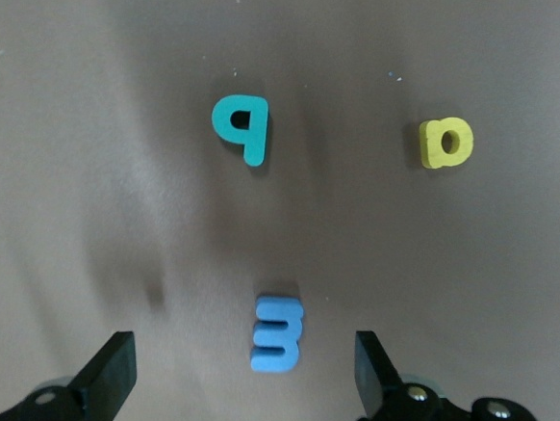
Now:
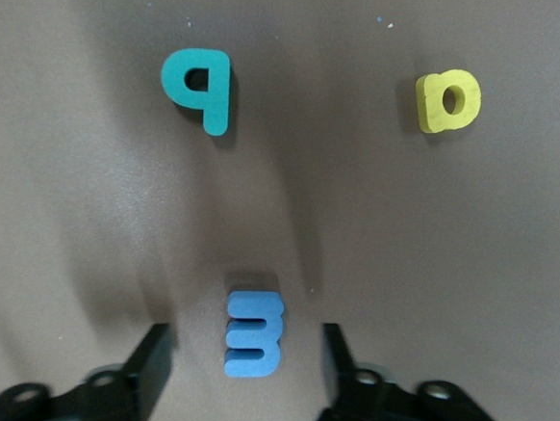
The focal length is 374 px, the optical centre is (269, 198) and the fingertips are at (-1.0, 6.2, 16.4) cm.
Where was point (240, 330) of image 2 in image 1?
[266, 331]
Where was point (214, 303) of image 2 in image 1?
[243, 306]
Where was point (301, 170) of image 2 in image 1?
[322, 196]
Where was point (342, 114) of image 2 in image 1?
[357, 150]
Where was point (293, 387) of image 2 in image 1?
[307, 382]
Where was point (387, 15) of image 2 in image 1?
[396, 71]
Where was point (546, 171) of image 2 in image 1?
[527, 202]
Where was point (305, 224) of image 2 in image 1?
[323, 242]
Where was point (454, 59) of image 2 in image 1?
[451, 107]
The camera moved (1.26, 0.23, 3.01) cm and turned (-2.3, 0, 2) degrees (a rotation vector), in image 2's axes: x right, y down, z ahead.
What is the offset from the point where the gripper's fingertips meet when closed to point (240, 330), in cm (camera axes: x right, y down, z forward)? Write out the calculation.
Same point in image 1: (266, 331)
Lens distortion: small
Corrected for the turn = (266, 331) rotated by (2.3, 0, -2) degrees = (270, 314)
Shift in x = 270 − 240 = 30 px
Pixels from centre = 270 − 269 = 1 px
Depth = (focal length × move right − pixels from centre × move ahead) ÷ shift = (374 × 1.26 − 1 × 3.01) ÷ 30 = (471.24 − 3.01) ÷ 30 = 468.23 ÷ 30 = 15.6 cm
Right of the camera = (x − centre x) × depth ÷ focal length = (240 − 269) × 15.6 ÷ 374 = -1.2 cm
Down from the camera = (y − centre y) × depth ÷ focal length = (330 − 198) × 15.6 ÷ 374 = 5.5 cm
Offset = (right, down, depth) − fingertips = (-1.2, 5.5, 15.6) − (-1.0, 6.2, 16.4) = (-0.2, -0.7, -0.8) cm
Between the fingers? yes
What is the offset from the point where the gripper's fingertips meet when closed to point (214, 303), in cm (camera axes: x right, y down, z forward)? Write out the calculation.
Same point in image 1: (243, 306)
Lens distortion: small
Corrected for the turn = (243, 306) rotated by (2.3, 0, -2) degrees = (247, 291)
Shift in x = 247 − 214 = 33 px
Pixels from centre = 247 − 269 = -22 px
Depth = (focal length × move right − pixels from centre × move ahead) ÷ shift = (374 × 1.26 − (-22) × 3.01) ÷ 33 = (471.24 − (-66.22)) ÷ 33 = 537.46 ÷ 33 = 16.3 cm
Right of the camera = (x − centre x) × depth ÷ focal length = (214 − 269) × 16.3 ÷ 374 = -2.4 cm
Down from the camera = (y − centre y) × depth ÷ focal length = (303 − 198) × 16.3 ÷ 374 = 4.6 cm
Offset = (right, down, depth) − fingertips = (-2.4, 4.6, 16.3) − (-1.0, 6.2, 16.4) = (-1.4, -1.6, -0.1) cm
Between the fingers? maybe
